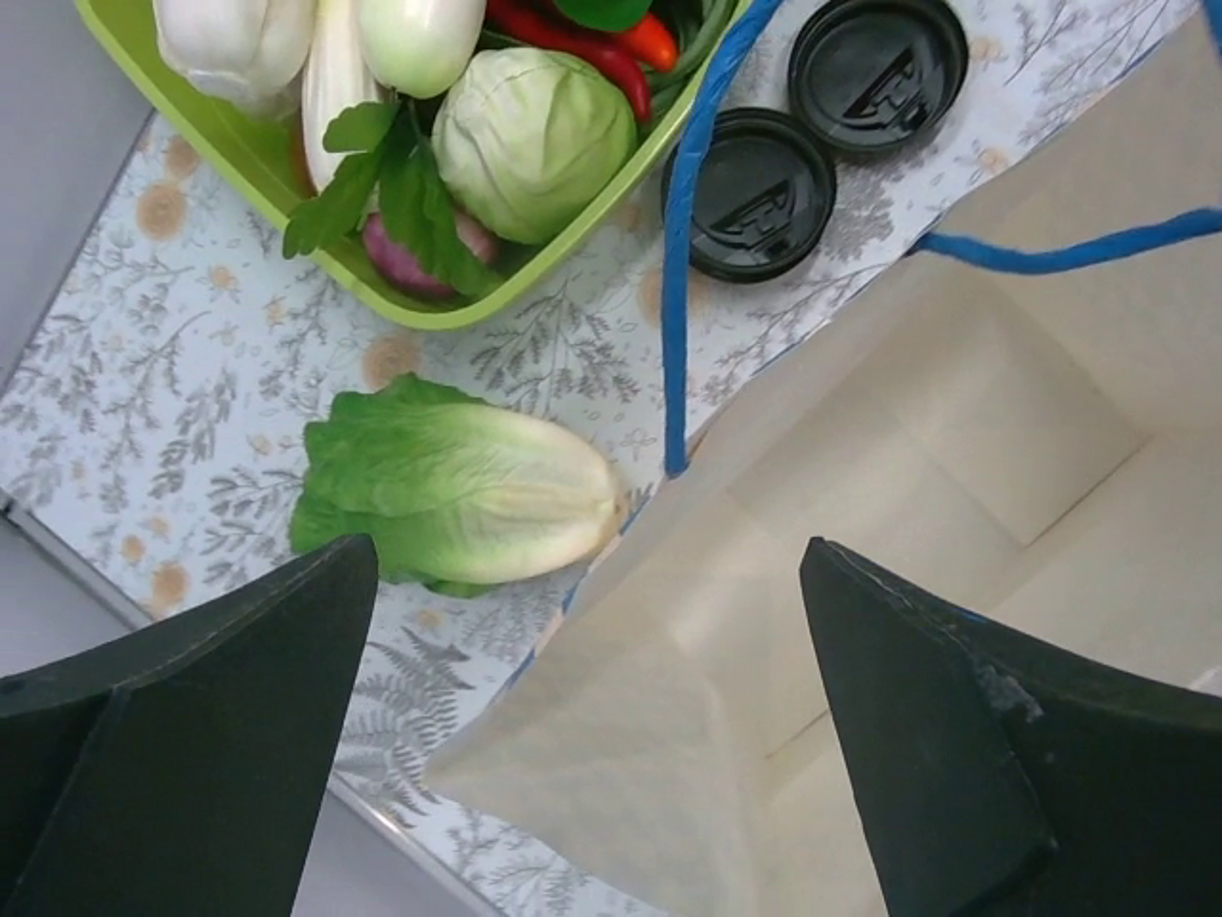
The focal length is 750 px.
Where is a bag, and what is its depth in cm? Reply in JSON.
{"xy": [999, 434], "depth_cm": 40.9}
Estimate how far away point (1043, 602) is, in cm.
38.8
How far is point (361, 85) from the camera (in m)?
0.36
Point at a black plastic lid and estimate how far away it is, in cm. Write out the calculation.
Location: (766, 186)
Edge pixels: (747, 281), (781, 113)
Size in the image = √((781 − 747)² + (281 − 113)²) = 171 px
Real size ≈ 9.3 cm
Depth = focal length × real size ÷ size in the image = 750 × 9.3 ÷ 171 = 40.8 cm
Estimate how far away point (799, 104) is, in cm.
41.5
